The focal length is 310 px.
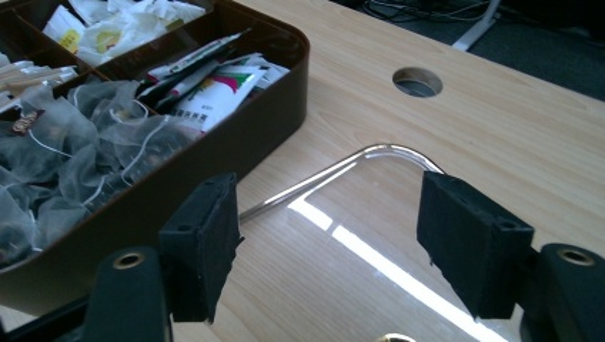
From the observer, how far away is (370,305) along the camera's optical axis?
0.598 feet

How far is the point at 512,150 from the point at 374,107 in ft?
0.396

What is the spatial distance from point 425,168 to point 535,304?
19.3cm

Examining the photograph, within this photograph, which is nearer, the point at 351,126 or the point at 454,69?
the point at 351,126

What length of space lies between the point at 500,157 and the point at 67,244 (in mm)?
295

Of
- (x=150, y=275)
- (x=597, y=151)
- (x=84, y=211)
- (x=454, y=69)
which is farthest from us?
(x=454, y=69)

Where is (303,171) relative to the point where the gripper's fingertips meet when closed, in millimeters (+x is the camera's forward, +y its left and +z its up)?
(129, 8, 6)

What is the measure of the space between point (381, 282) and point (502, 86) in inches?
9.73

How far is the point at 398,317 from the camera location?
17.9cm

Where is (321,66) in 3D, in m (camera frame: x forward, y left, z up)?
(0.324, -0.021, 0.110)

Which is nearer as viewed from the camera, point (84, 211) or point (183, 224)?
point (183, 224)

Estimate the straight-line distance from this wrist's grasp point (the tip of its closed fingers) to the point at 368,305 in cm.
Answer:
10.6

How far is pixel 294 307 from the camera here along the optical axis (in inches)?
7.11

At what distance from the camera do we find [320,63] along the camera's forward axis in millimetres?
328

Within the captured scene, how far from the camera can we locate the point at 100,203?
0.547 ft

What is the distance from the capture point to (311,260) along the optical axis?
198 millimetres

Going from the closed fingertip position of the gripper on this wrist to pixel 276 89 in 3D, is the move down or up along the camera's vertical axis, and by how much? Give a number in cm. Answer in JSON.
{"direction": "up", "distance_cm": 6.2}

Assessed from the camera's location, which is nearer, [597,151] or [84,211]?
[84,211]

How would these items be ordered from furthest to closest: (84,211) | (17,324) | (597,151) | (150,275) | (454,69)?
(454,69)
(597,151)
(17,324)
(84,211)
(150,275)

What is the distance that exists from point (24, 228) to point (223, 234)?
0.429 ft

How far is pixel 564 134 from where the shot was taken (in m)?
0.270

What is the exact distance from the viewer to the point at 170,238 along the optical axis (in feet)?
0.214

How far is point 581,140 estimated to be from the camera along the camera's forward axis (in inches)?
10.49

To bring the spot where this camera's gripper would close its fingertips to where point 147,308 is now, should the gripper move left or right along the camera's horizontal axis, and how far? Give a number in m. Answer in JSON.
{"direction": "left", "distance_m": 0.034}

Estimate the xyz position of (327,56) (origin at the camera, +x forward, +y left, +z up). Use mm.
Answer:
(335, -28, 124)

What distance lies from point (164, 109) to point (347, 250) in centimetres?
16.7

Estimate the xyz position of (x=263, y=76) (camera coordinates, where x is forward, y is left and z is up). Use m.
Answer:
(0.222, 0.028, 0.068)
